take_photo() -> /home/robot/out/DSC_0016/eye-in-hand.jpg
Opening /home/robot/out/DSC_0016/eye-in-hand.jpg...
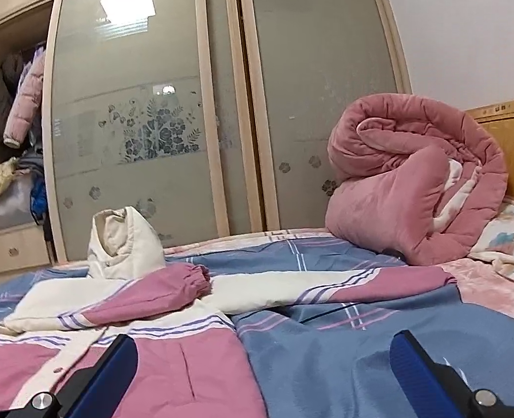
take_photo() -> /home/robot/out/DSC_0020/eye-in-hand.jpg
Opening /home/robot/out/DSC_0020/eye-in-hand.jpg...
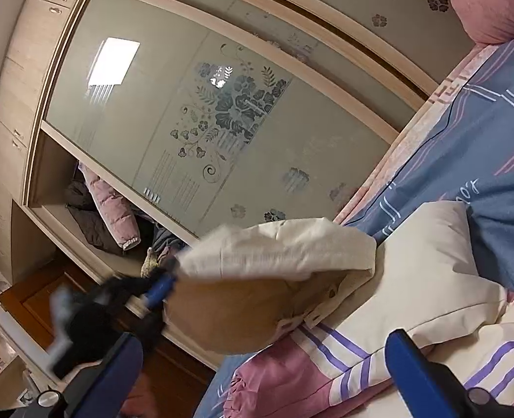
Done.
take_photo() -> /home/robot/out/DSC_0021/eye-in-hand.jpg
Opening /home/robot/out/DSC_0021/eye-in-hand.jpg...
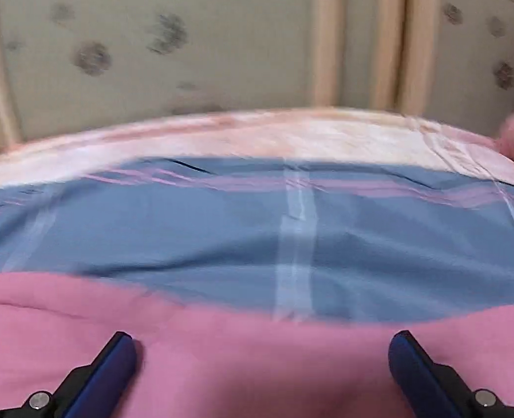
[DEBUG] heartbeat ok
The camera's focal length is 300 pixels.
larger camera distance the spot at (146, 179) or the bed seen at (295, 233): the spot at (146, 179)
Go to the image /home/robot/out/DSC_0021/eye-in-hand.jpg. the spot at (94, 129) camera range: 63 cm
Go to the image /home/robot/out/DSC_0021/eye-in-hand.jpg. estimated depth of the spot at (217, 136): 48 cm
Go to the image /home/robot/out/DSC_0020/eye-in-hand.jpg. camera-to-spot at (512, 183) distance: 24 cm
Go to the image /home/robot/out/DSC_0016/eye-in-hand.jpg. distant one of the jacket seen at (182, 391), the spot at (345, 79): the spot at (345, 79)
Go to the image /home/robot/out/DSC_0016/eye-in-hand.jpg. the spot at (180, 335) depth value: 39 cm
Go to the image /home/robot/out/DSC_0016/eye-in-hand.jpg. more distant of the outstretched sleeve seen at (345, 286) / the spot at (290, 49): the spot at (290, 49)
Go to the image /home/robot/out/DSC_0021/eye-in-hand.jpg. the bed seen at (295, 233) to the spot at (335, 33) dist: 49 cm
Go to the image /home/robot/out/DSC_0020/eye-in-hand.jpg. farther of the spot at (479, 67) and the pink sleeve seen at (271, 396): the spot at (479, 67)
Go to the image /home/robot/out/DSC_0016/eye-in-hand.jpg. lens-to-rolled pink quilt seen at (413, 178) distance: 75 cm
